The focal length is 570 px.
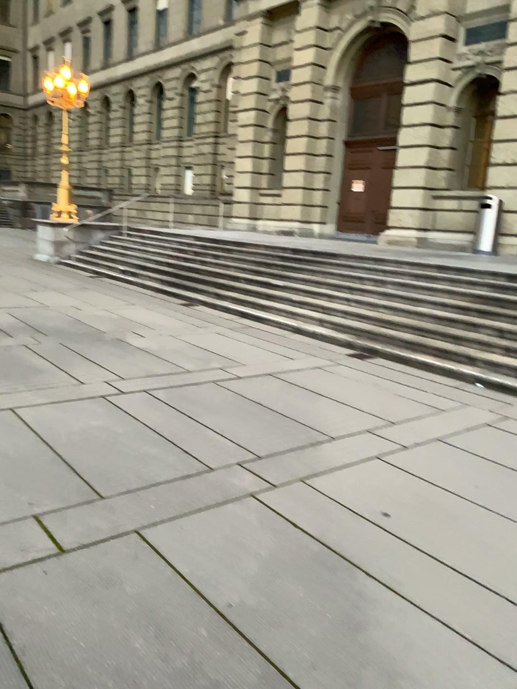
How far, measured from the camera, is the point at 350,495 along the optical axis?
3502 millimetres

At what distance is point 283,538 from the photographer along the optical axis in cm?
294

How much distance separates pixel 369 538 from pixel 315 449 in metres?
1.20

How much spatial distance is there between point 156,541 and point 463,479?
86.0 inches

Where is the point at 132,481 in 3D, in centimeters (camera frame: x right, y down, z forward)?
(-75, 87, 342)

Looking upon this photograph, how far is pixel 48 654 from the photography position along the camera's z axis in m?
2.03

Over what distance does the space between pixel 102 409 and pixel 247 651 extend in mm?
2825

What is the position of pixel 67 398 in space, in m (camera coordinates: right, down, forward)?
(-1.58, 0.51, 4.75)

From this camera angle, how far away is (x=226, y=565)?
266 cm

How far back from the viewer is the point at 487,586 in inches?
106

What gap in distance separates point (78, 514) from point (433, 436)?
293cm

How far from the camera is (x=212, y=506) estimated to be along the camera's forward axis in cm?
321

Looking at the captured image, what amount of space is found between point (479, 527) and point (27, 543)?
2418 millimetres

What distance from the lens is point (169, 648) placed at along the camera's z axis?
211cm

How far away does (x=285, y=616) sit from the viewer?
235 cm

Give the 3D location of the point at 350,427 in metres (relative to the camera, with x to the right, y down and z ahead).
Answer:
(0.76, 0.75, 4.72)

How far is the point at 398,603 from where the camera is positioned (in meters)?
2.50
